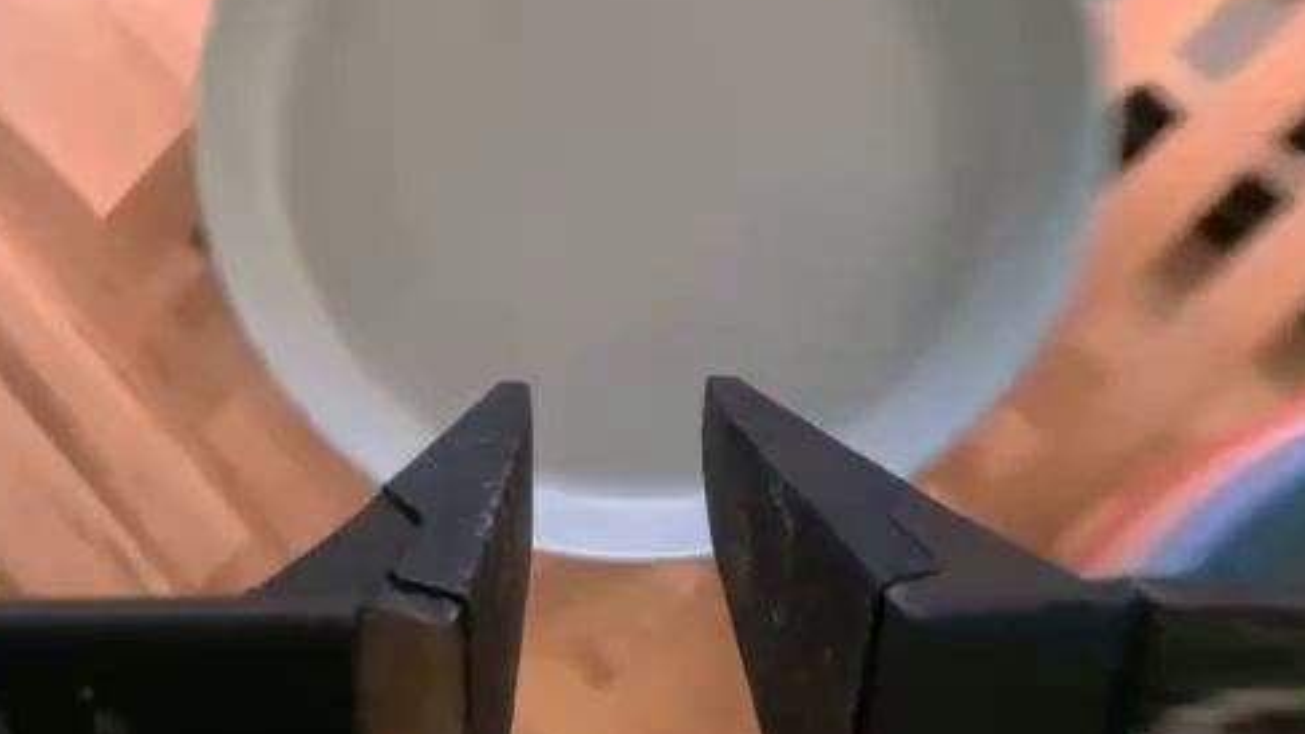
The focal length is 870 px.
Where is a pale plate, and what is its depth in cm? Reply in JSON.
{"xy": [649, 119], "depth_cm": 19.7}
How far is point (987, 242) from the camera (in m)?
0.179
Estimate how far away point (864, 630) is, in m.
0.065
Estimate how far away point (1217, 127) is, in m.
0.179
